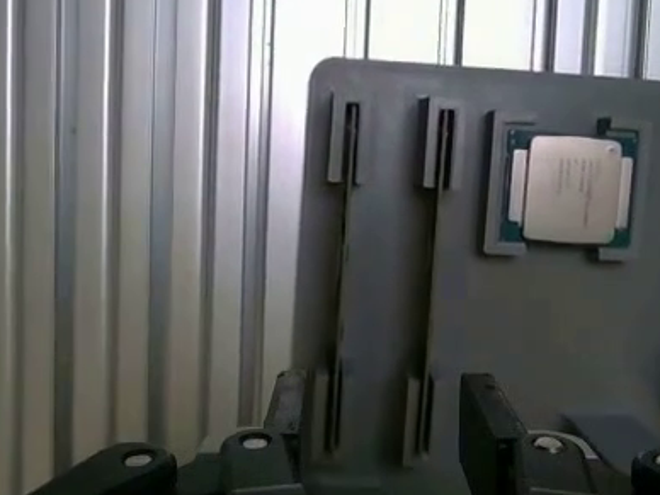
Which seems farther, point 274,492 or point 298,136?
point 298,136

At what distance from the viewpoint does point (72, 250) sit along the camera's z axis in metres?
0.282

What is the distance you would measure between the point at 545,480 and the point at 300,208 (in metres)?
0.196

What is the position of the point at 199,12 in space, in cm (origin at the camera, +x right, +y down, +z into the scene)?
(-5.4, -9.7, 27.0)

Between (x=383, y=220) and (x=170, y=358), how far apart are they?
4.22 inches

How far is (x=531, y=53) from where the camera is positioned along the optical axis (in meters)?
0.277

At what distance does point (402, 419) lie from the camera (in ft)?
0.944

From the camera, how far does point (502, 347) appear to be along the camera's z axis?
0.286 metres

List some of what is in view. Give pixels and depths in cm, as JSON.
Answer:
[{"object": "processor", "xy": [568, 191], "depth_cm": 26.4}, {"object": "fixture plate", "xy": [555, 329], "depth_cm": 28.6}]

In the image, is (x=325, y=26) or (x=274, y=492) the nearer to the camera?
(x=274, y=492)

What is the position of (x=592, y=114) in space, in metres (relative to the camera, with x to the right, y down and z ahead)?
(0.109, -0.055, 0.275)

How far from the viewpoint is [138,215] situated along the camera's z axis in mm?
280

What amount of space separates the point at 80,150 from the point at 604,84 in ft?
0.721

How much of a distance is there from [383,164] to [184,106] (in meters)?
0.086

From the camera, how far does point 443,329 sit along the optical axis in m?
0.284

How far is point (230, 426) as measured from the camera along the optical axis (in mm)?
292

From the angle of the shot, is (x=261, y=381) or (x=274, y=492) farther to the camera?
(x=261, y=381)

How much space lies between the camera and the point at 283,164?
0.278m
